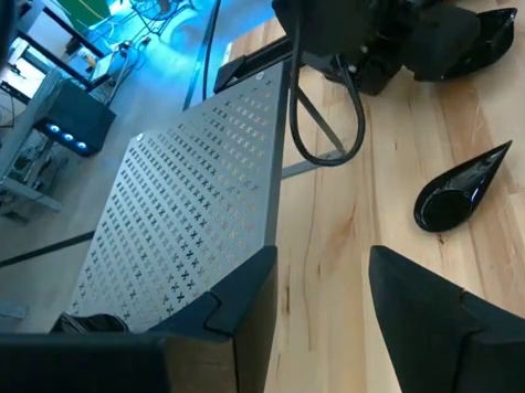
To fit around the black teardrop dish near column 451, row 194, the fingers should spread 3.6 centimetres.
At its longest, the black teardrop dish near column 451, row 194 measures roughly 7.8 centimetres.
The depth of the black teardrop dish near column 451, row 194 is 30.3 centimetres.
